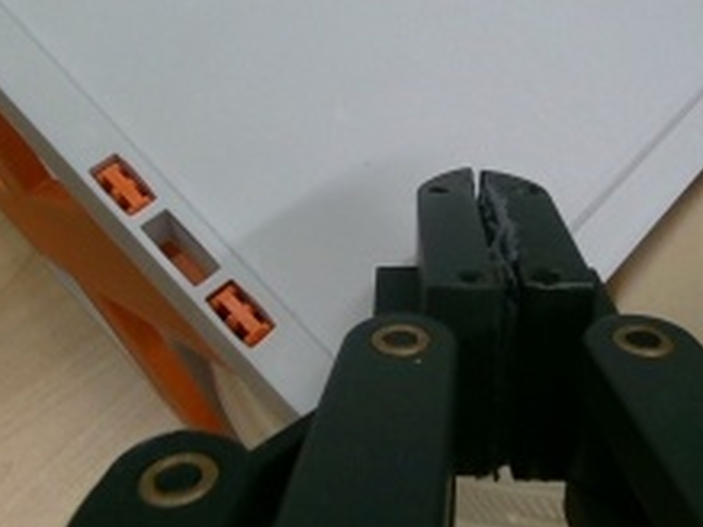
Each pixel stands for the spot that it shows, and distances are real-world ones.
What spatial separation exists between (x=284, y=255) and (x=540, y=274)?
0.042 metres

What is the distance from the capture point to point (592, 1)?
135 mm

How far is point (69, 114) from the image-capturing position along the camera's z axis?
0.349 feet

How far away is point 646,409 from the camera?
62 millimetres

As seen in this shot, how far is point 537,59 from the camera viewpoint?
12.8 cm

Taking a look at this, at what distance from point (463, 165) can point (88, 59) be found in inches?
2.42

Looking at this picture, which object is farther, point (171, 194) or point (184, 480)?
point (171, 194)

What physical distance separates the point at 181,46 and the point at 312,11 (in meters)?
0.024

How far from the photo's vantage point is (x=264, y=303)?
4.00 inches

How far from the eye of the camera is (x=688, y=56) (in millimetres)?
135

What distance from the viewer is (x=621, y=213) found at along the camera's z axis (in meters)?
0.118

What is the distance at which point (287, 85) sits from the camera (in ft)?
0.382

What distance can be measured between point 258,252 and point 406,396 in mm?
46

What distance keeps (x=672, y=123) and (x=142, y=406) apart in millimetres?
206

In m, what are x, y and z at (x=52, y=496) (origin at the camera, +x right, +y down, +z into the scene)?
(-0.099, 0.078, 0.245)

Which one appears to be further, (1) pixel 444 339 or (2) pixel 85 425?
(2) pixel 85 425

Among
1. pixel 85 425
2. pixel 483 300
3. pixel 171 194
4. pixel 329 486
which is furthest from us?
pixel 85 425

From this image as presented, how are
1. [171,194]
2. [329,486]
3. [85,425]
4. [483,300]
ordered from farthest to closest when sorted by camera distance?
[85,425]
[171,194]
[483,300]
[329,486]

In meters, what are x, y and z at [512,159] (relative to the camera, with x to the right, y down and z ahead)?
(0.028, -0.018, 0.119)

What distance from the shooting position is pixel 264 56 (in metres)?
0.117

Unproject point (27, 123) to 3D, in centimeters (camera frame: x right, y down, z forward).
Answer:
(-4.8, -2.1, 10.6)

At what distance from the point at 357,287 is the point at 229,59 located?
4.5 cm

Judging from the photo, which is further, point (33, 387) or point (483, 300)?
point (33, 387)
